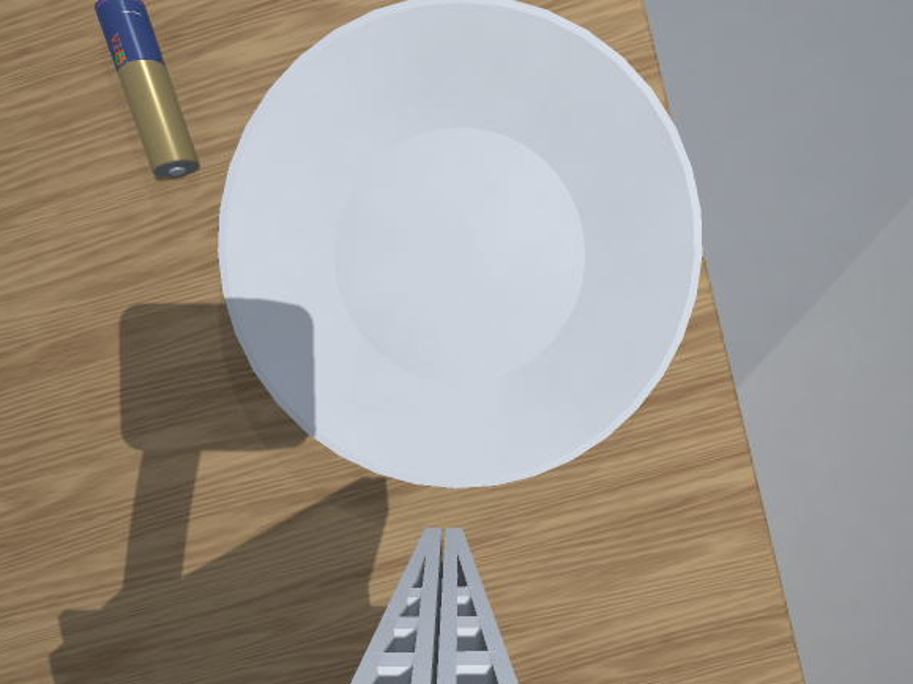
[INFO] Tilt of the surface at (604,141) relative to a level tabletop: 32°
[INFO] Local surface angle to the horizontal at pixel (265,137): 32°
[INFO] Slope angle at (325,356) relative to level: 31°
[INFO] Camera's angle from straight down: 3°
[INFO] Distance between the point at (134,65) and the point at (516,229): 6.3 in
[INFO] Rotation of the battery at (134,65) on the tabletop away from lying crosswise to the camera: 73°
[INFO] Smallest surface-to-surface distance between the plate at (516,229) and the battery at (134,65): 0.9 in
